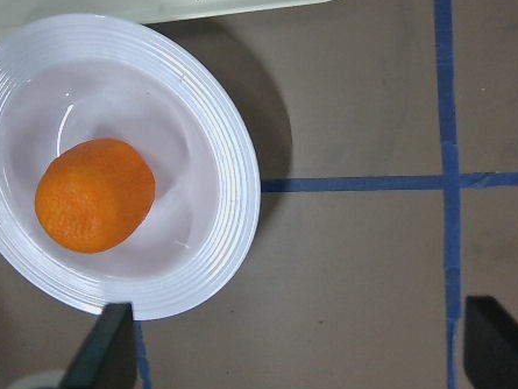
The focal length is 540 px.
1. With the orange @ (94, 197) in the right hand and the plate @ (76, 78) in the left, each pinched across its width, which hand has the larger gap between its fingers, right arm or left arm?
left arm
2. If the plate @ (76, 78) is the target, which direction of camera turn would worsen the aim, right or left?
right
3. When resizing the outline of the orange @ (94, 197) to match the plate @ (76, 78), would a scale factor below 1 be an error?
yes
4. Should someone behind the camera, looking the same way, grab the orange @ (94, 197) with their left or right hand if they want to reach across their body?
right
